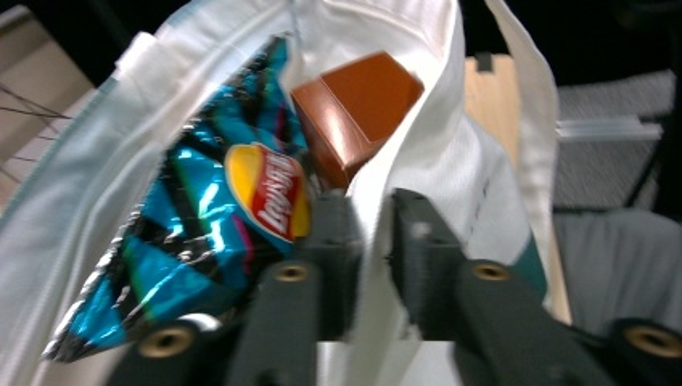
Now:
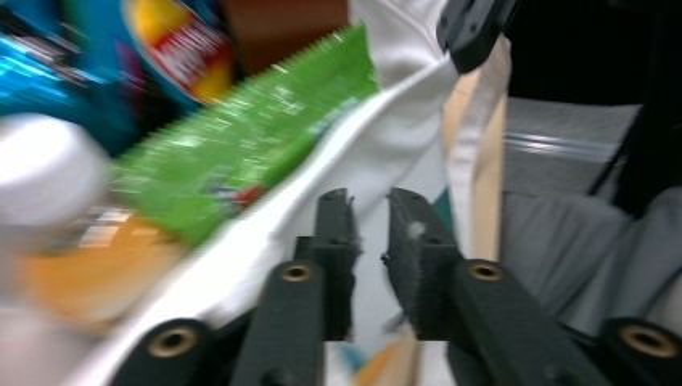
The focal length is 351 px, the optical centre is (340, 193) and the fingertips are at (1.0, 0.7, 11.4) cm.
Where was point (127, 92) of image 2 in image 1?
[247, 259]
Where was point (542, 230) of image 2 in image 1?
[602, 255]
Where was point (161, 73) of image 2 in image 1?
[267, 230]
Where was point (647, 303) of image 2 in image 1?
out of view
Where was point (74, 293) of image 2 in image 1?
out of view
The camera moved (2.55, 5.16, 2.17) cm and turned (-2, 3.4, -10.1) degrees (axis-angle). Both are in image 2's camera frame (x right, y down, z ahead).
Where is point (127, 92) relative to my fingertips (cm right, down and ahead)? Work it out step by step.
In image 1: (247, 259)
Lens distortion: small
Corrected for the turn = (247, 259) rotated by (2, -3.4, 10.1) degrees = (216, 228)
Disparity in y = 228 − 92 = 136 px
Pixels from centre = 228 − 193 = 35 px
Depth = (focal length × move down − pixels from centre × move ahead) ÷ disparity = (351 × 5.16 − 35 × 2.17) ÷ 136 = (1811.16 − 75.95) ÷ 136 = 1735.21 ÷ 136 = 12.8 cm
Right of the camera = (x − centre x) × depth ÷ focal length = (127 − 340) × 12.8 ÷ 351 = -7.8 cm
Down from the camera = (y − centre y) × depth ÷ focal length = (92 − 193) × 12.8 ÷ 351 = -3.7 cm
Offset = (right, down, depth) − fingertips = (-7.8, -3.7, 12.8) − (1.0, 0.7, 11.4) = (-8.8, -4.4, 1.4) cm
Between the fingers? no
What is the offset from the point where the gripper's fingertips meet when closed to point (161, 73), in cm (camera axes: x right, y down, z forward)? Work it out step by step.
In image 1: (267, 230)
Lens distortion: small
Corrected for the turn = (267, 230) rotated by (2, -3.4, 10.1) degrees = (241, 203)
Disparity in y = 203 − 73 = 130 px
Pixels from centre = 203 − 193 = 10 px
Depth = (focal length × move down − pixels from centre × move ahead) ÷ disparity = (351 × 5.16 − 10 × 2.17) ÷ 130 = (1811.16 − 21.7) ÷ 130 = 1789.46 ÷ 130 = 13.8 cm
Right of the camera = (x − centre x) × depth ÷ focal length = (161 − 340) × 13.8 ÷ 351 = -7.0 cm
Down from the camera = (y − centre y) × depth ÷ focal length = (73 − 193) × 13.8 ÷ 351 = -4.7 cm
Offset = (right, down, depth) − fingertips = (-7.0, -4.7, 13.8) − (1.0, 0.7, 11.4) = (-8.0, -5.4, 2.4) cm
Between the fingers? no
